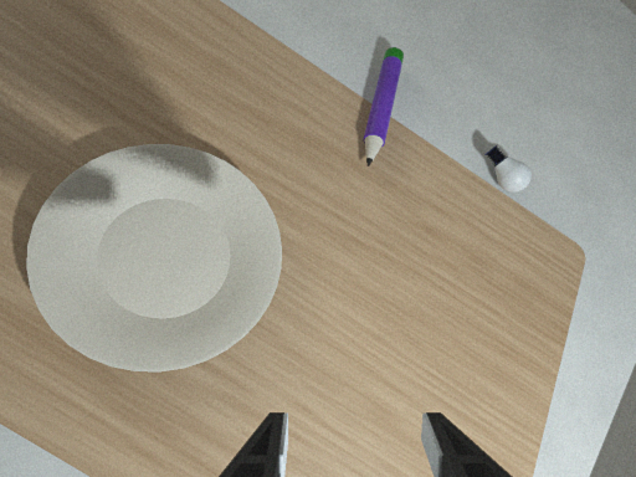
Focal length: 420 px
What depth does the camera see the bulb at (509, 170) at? 13.7 inches.
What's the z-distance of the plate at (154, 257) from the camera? 10.2 inches.
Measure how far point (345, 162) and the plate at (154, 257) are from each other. 6.2 inches.
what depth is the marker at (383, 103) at 13.3 inches.
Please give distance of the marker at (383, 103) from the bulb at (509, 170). 4.7 inches.
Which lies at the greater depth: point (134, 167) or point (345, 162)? Point (345, 162).
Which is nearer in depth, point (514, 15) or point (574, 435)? Point (574, 435).
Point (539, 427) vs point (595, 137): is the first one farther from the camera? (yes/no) No.
